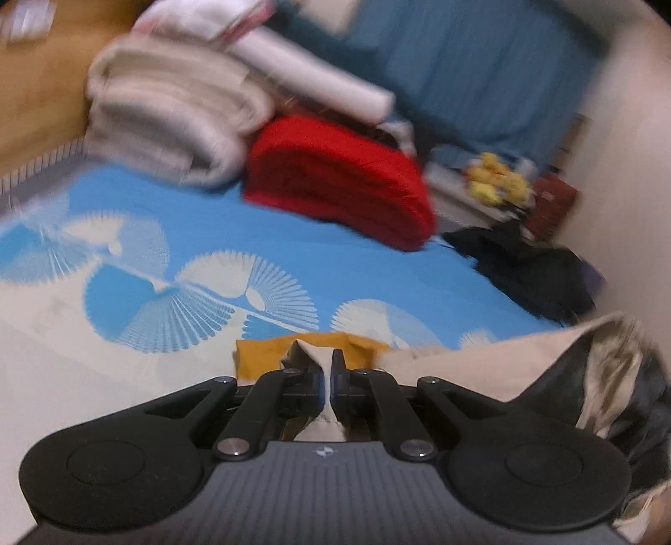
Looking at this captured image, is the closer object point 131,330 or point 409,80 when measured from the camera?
point 131,330

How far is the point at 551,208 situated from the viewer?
4.520 ft

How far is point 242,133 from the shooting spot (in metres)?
0.795

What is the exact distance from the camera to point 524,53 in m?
1.396

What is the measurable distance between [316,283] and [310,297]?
0.055 m

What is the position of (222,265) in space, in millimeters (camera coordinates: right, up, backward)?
(-218, 29, -618)

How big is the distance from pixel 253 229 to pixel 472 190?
117.8cm

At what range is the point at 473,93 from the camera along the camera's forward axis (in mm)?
1667

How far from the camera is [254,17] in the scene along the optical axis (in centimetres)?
68.6

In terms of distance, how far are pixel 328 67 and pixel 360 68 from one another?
0.110 m

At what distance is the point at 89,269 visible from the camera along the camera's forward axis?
46.0 centimetres

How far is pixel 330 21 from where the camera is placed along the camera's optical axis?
974 mm

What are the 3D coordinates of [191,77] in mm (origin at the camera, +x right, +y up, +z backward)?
(-385, 571, -687)

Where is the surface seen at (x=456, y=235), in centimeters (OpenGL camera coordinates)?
(51.7, 17.7, -117.8)

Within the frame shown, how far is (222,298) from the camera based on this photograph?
55.0 centimetres

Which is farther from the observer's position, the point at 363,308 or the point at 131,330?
the point at 363,308

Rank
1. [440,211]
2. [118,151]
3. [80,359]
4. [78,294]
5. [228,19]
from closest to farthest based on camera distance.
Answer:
1. [80,359]
2. [78,294]
3. [228,19]
4. [118,151]
5. [440,211]

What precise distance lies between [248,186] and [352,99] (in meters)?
0.395

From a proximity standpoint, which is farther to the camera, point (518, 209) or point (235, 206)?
point (518, 209)

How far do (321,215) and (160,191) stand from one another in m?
0.465

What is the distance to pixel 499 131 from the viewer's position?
1800mm

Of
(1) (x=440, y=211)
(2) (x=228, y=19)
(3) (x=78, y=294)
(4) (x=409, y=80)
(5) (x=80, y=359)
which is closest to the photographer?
(5) (x=80, y=359)

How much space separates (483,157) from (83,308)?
5.877ft
